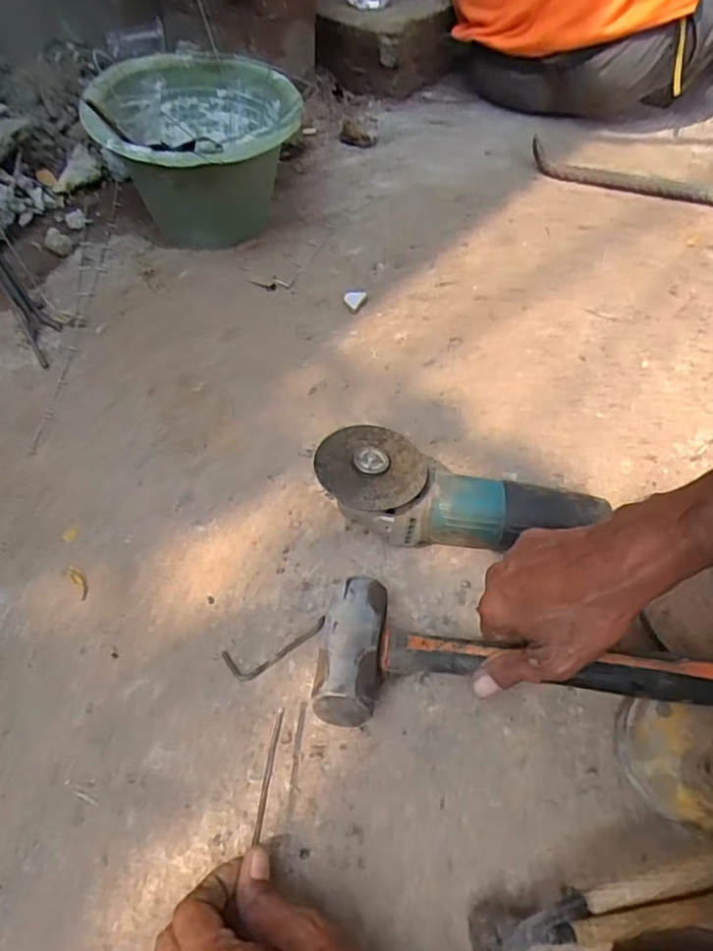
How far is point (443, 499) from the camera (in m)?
0.479
